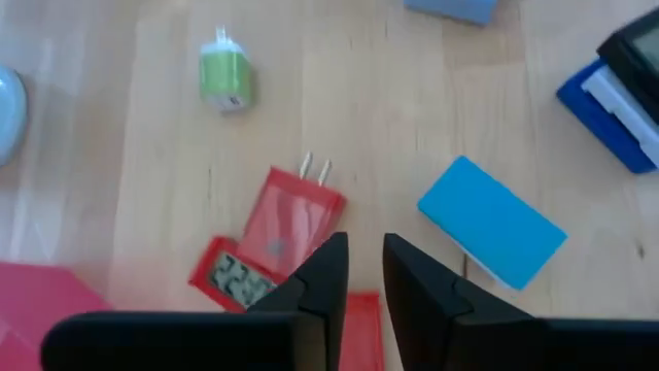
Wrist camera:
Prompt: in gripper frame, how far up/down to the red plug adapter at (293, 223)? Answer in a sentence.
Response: Move 26 mm down.

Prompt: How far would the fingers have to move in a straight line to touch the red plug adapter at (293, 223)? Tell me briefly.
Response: 83 mm in a straight line.

